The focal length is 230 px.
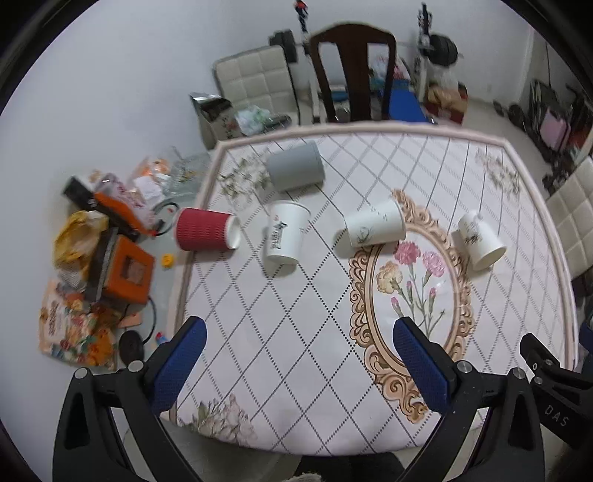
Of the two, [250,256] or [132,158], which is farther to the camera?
[132,158]

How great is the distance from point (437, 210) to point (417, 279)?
0.489 feet

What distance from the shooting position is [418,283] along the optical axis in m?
0.325

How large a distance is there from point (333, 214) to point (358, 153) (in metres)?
0.179

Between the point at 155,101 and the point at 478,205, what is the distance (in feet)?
3.326

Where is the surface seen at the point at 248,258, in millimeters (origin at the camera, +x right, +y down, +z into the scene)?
(-89, 12, 403)

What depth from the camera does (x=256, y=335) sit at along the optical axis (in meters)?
0.340

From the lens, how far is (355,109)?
0.964 m

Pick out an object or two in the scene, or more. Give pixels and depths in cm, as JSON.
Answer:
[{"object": "plain grey cup", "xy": [295, 168], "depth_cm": 39.2}, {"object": "ribbed red paper cup", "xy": [206, 234], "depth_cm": 36.8}]

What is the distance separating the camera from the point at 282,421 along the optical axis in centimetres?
27.3

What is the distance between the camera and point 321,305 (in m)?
0.343

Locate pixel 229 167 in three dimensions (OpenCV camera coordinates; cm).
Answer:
(-17.1, -21.1, 52.4)

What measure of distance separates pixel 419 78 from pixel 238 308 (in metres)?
2.242

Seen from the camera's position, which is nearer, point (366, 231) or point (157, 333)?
point (366, 231)

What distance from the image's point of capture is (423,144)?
0.450 meters

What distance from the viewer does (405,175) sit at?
41.7 cm

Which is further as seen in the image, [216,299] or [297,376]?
[216,299]

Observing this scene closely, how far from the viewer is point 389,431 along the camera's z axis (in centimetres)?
23.6
